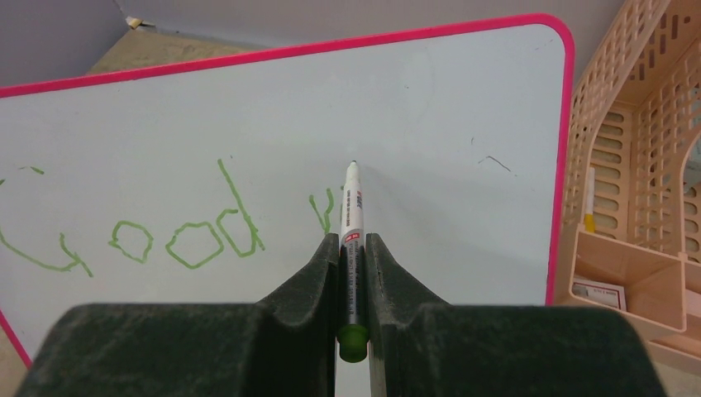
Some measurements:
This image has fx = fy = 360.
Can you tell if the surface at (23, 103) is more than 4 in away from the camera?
yes
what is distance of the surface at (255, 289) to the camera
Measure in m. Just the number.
0.263
